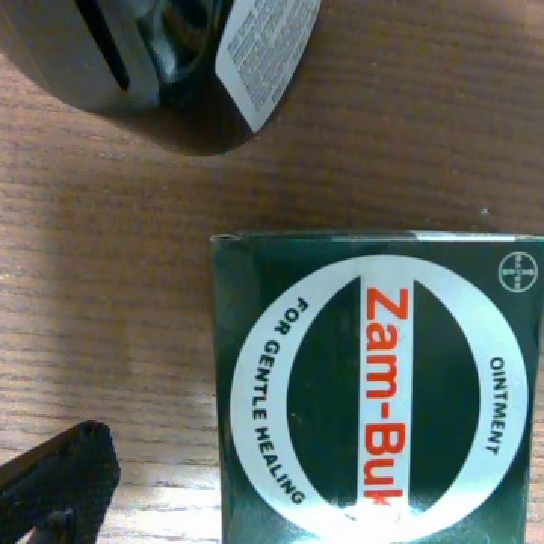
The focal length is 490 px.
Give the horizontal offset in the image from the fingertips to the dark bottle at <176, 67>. Left 1.8 centimeters
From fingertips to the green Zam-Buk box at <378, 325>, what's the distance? Approximately 2.7 centimeters
